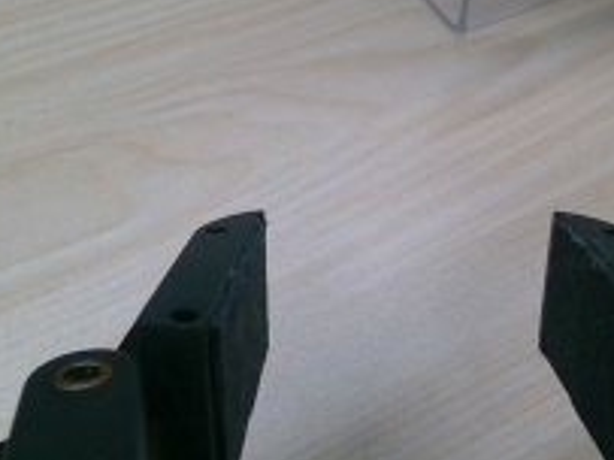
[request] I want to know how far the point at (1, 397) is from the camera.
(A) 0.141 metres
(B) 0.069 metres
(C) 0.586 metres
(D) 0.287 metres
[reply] A
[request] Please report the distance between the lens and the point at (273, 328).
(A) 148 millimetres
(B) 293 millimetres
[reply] A
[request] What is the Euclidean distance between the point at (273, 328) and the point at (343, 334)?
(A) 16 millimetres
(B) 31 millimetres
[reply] A
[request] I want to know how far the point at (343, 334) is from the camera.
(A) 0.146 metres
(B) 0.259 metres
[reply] A
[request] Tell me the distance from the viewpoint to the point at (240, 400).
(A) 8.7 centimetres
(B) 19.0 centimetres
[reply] A
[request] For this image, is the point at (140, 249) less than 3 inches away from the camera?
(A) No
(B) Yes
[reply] A
